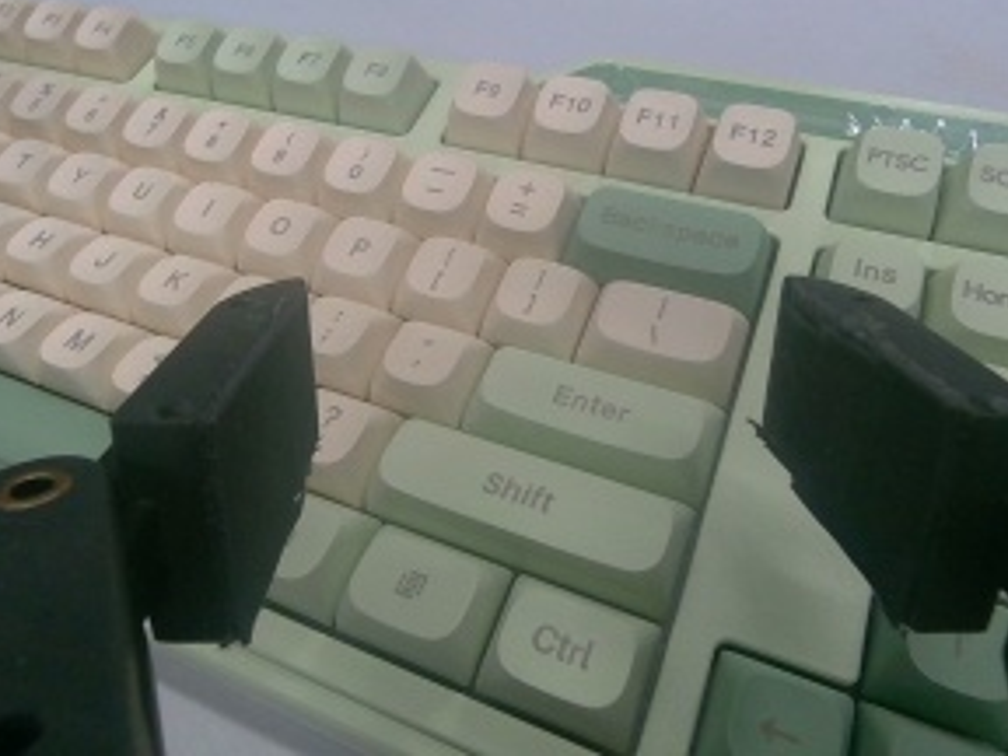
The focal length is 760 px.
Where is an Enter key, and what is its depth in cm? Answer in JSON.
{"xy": [596, 418], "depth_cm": 12.4}
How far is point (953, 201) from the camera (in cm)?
13.6
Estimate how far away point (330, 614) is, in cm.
11.4
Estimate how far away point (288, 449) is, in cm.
8.8
